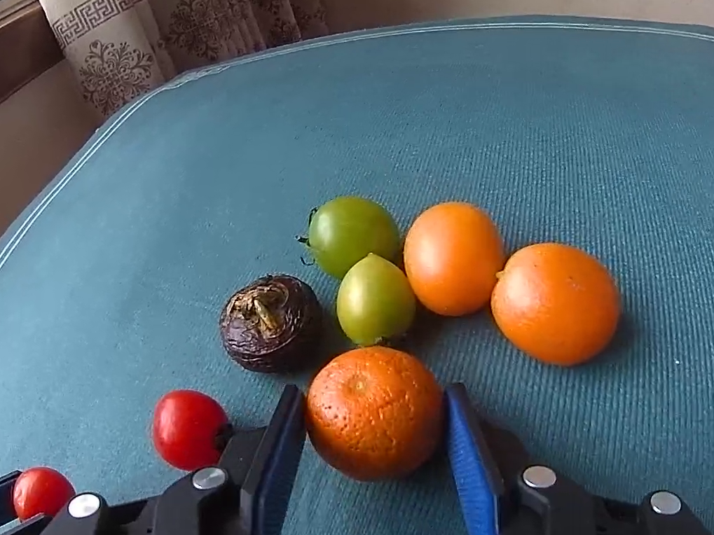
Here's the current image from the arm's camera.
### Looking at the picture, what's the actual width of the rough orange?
About 3.8 centimeters.

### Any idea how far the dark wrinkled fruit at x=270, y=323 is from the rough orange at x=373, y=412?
About 5.6 centimeters.

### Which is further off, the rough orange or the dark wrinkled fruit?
The dark wrinkled fruit.

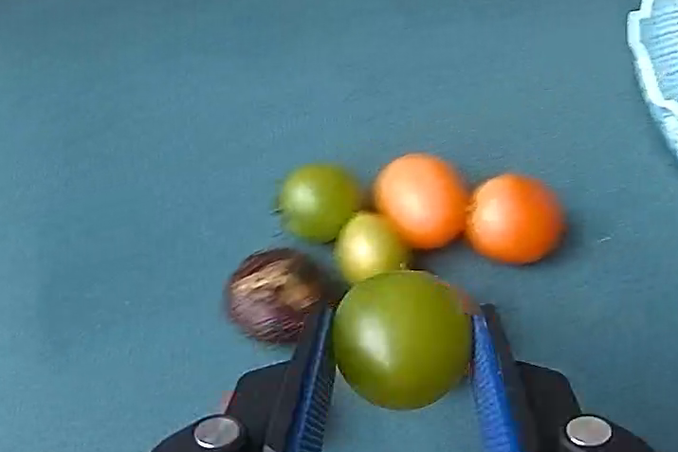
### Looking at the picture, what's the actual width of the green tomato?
About 3.2 centimeters.

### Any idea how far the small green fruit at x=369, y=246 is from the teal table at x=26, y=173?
About 19.0 centimeters.

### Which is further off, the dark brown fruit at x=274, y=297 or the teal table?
The teal table.

